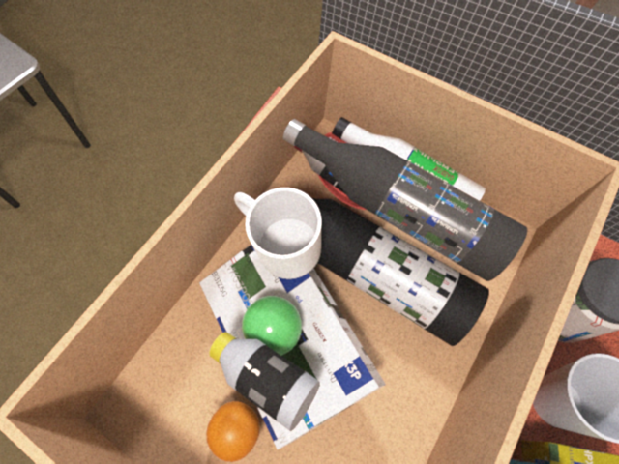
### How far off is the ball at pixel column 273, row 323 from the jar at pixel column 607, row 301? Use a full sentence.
A straight line from the jar at pixel column 607, row 301 to the ball at pixel column 273, row 323 would be 15.0 in long.

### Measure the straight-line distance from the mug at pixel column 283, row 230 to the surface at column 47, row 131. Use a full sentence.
The real-world distance between the mug at pixel column 283, row 230 and the surface at column 47, row 131 is approximately 69.5 in.

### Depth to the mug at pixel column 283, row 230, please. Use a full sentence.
The mug at pixel column 283, row 230 is at a depth of 20.5 in.

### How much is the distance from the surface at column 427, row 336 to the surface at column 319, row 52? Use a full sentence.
In the real scene, the surface at column 427, row 336 and the surface at column 319, row 52 are separated by 16.3 in, point to point.

